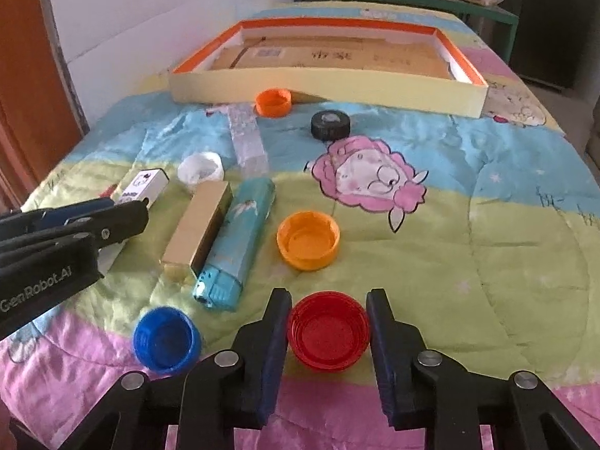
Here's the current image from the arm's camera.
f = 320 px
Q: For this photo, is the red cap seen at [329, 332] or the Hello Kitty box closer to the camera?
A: the red cap
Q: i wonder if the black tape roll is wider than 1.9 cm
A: yes
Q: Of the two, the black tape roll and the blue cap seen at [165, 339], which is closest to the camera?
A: the blue cap
